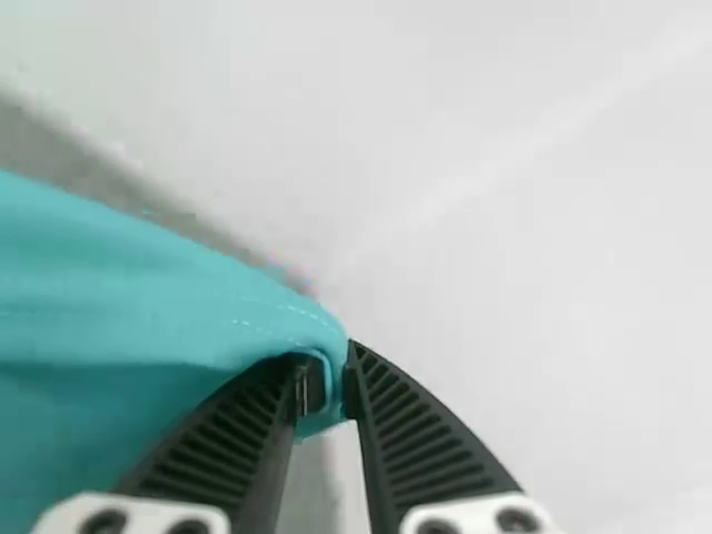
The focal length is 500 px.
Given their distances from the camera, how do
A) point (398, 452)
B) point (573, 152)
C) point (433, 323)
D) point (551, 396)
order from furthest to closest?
1. point (433, 323)
2. point (573, 152)
3. point (551, 396)
4. point (398, 452)

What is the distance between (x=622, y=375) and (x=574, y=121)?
0.276 m

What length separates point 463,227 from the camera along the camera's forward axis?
0.634 meters

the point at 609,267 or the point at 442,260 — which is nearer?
the point at 609,267

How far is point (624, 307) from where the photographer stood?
18.52 inches

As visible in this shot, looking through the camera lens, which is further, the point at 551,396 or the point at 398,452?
the point at 551,396

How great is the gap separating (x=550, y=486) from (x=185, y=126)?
1.632ft

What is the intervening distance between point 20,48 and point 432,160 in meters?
0.426

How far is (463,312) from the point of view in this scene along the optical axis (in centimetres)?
59.4

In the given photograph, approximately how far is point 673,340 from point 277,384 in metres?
0.429

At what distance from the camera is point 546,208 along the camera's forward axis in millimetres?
562

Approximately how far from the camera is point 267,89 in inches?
19.74

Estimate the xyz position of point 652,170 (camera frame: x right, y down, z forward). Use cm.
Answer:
(28.0, -9.5, 49.3)

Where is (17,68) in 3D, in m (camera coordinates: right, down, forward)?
(-0.308, -0.176, 0.440)

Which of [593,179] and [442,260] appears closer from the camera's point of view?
[593,179]

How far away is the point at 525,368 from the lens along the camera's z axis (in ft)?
1.689

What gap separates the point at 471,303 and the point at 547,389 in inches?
5.42

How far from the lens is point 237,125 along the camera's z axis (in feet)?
1.728

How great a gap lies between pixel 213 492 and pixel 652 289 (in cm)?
47.3

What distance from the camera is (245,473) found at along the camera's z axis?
0.088 meters

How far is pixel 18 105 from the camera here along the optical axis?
46.6 centimetres

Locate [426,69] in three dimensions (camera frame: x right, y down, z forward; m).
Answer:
(0.062, -0.204, 0.518)

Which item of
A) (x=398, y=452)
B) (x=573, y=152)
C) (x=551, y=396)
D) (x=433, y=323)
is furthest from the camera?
(x=433, y=323)
